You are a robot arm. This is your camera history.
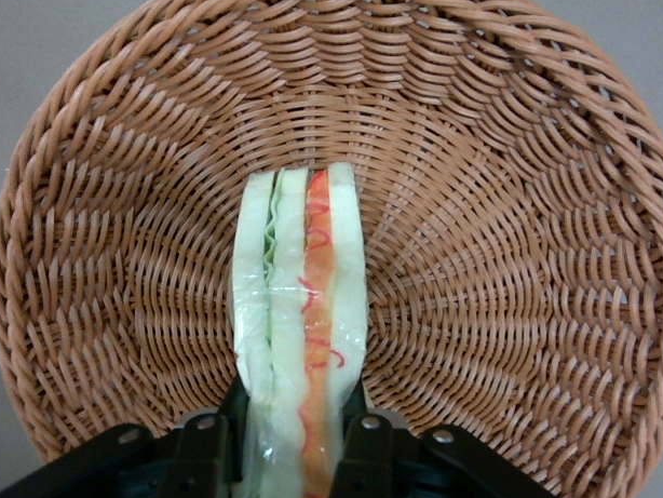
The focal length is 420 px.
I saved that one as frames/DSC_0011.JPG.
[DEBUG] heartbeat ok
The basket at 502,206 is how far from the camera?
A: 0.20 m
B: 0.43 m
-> A
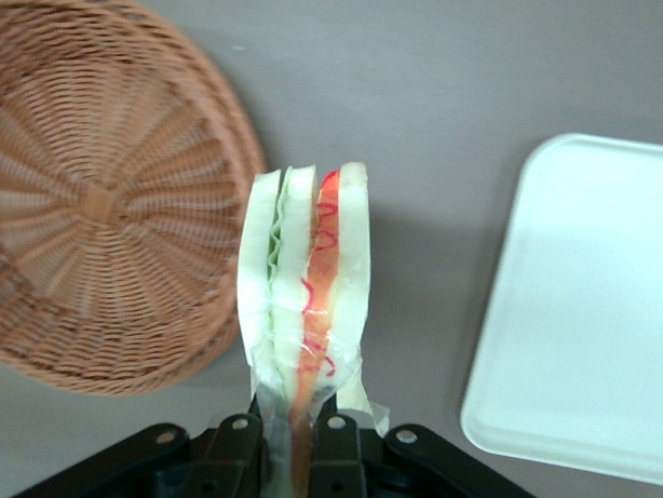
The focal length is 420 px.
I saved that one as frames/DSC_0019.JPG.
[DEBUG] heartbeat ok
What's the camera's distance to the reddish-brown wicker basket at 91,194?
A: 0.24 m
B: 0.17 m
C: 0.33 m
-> C
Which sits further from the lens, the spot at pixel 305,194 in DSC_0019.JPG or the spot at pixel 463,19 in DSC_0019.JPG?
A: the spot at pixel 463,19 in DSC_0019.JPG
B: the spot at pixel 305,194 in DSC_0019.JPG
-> A
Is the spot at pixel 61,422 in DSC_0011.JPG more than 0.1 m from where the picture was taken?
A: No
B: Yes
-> B
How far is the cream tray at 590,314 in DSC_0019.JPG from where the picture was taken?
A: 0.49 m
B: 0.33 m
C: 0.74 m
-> B
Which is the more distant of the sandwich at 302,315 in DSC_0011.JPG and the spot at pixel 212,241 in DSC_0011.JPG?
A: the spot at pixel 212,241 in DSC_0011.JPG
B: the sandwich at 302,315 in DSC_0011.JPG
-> A
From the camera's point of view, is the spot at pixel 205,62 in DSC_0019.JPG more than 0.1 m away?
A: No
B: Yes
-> B
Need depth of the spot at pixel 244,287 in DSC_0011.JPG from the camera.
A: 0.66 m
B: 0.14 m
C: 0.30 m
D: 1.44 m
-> B
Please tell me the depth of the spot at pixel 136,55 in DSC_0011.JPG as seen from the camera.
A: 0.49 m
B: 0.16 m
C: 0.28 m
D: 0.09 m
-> B
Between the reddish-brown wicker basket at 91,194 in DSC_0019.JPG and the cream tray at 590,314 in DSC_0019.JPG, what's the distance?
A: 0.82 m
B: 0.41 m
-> B
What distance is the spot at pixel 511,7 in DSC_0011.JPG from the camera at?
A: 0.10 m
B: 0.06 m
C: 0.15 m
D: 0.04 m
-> C
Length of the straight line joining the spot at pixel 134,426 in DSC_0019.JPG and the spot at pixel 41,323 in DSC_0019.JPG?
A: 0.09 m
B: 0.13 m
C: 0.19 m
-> B
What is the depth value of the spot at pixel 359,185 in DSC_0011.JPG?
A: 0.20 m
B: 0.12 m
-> A
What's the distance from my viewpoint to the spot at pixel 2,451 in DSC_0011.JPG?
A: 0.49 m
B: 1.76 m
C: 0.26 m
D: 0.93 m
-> C
